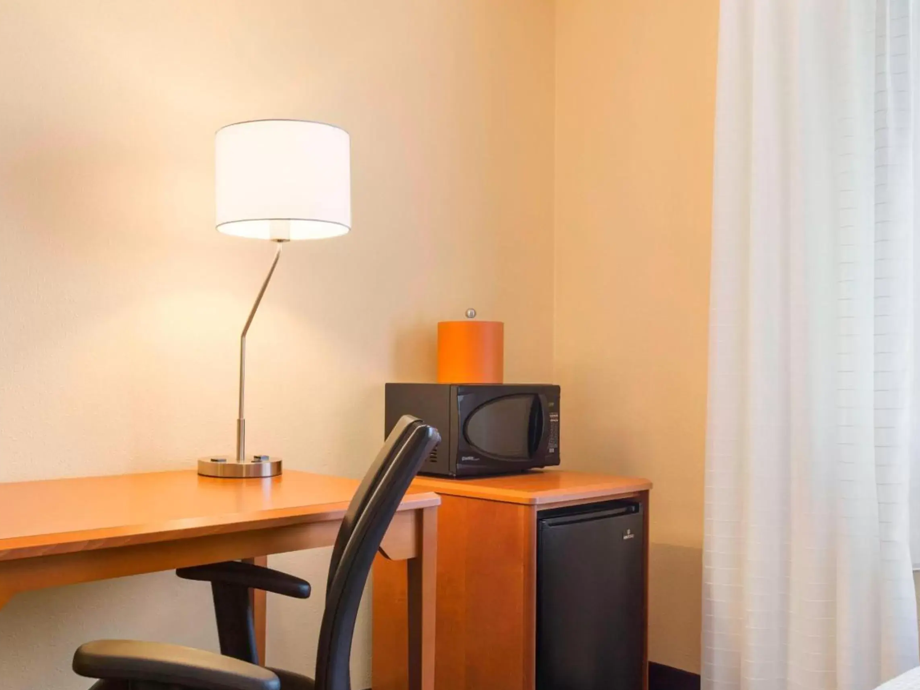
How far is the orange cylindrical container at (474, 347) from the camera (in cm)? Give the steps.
Edge pixels: (437, 351), (503, 351)
Real size ≈ 18.7 cm
Size in the image = 503 − 437 = 66 px
Focal length ≈ 860 px
Depth = focal length × real size / size in the image = 860 × 18.7 / 66 = 243.7 cm
